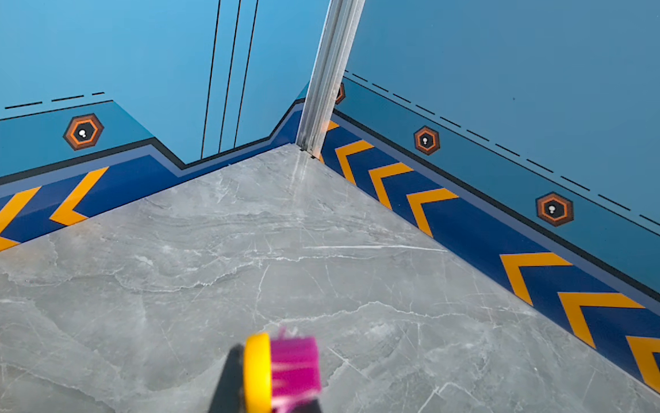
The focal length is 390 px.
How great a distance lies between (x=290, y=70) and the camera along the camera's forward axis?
0.673 meters

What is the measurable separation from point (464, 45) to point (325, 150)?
331 millimetres

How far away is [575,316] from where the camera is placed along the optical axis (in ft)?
2.152

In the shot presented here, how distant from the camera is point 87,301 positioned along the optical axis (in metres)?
0.388

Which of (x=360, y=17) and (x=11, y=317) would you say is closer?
(x=11, y=317)

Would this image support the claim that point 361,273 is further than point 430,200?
No

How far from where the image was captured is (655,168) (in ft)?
1.767

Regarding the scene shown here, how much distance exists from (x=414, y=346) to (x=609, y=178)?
0.333 meters

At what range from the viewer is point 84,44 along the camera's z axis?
0.364 metres

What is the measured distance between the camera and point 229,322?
1.407ft

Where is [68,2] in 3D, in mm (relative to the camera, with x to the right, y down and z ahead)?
(-262, -191, 328)

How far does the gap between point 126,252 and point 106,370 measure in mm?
138

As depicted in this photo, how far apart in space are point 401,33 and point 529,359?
18.40 inches

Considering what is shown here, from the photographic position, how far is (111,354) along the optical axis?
14.20 inches

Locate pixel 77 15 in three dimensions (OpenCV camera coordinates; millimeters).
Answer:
(-260, -183, 342)

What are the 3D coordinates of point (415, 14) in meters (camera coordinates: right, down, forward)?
(0.138, -0.295, 0.626)

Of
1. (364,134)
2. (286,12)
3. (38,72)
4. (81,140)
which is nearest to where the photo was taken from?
(38,72)

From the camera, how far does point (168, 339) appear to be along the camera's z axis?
0.392 metres

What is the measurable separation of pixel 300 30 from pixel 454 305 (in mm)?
459

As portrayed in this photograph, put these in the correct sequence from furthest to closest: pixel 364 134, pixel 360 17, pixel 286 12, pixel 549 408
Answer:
pixel 364 134
pixel 360 17
pixel 286 12
pixel 549 408

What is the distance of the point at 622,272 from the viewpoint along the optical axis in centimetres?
60.0

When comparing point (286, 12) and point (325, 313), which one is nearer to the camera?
point (325, 313)

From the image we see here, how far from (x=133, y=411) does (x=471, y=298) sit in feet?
1.432
